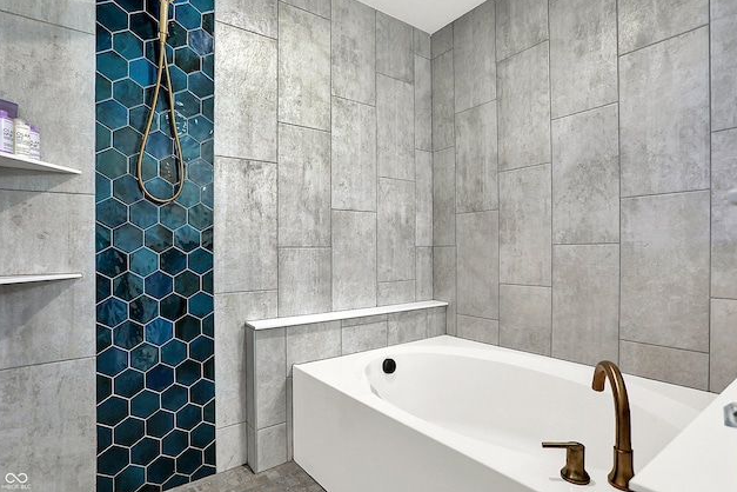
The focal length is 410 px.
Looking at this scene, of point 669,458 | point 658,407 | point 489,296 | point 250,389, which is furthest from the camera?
point 489,296

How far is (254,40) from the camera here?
2166 mm

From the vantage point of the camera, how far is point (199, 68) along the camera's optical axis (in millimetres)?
2017

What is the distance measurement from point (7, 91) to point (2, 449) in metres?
1.36

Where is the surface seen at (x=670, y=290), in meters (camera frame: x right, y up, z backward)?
(1.31, -0.19, -1.79)

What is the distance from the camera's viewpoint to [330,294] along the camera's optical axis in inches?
96.2

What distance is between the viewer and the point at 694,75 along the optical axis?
5.65ft

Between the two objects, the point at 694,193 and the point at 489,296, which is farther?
the point at 489,296

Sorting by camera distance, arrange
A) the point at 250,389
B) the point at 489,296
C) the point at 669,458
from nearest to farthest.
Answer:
the point at 669,458 < the point at 250,389 < the point at 489,296

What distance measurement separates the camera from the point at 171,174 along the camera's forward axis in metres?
1.94

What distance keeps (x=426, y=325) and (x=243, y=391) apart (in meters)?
1.20

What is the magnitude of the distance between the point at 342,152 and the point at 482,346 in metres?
1.45

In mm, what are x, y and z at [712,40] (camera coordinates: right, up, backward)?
(1398, 832, -1670)

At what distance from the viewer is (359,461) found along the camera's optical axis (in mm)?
1682

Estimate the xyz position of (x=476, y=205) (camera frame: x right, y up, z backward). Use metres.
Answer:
(0.69, 0.26, -2.62)

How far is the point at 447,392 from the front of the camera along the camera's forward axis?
2.30 m

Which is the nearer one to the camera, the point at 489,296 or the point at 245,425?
the point at 245,425

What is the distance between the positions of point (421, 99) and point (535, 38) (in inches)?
32.5

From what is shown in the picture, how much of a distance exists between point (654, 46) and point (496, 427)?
1929mm

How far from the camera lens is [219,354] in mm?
2056

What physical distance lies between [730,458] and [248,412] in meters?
1.91

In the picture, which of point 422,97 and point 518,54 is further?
point 422,97

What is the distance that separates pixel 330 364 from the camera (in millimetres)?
2147
